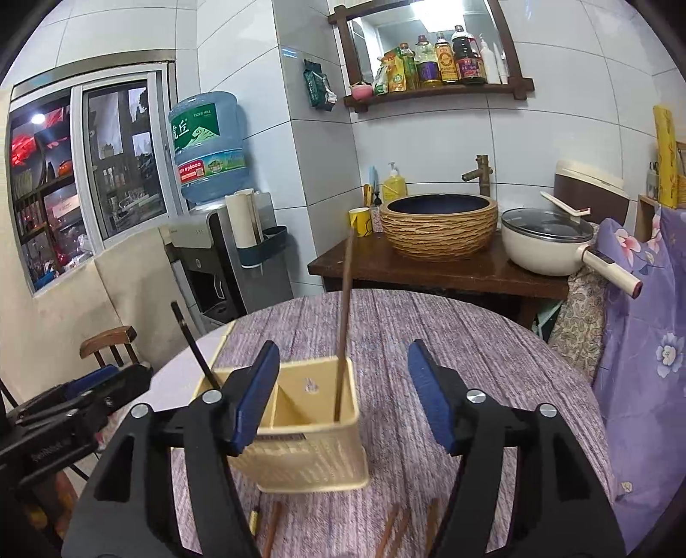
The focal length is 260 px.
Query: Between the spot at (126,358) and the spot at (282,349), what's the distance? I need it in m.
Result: approx 0.665 meters
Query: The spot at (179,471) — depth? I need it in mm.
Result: The spot at (179,471) sits about 237 millimeters away.
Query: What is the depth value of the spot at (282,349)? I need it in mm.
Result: I'd estimate 479 millimeters.
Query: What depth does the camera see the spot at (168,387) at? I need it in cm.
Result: Around 39.5 centimeters.
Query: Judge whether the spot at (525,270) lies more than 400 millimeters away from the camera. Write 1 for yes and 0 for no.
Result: 1
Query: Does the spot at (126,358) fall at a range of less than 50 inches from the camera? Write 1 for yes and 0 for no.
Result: 1
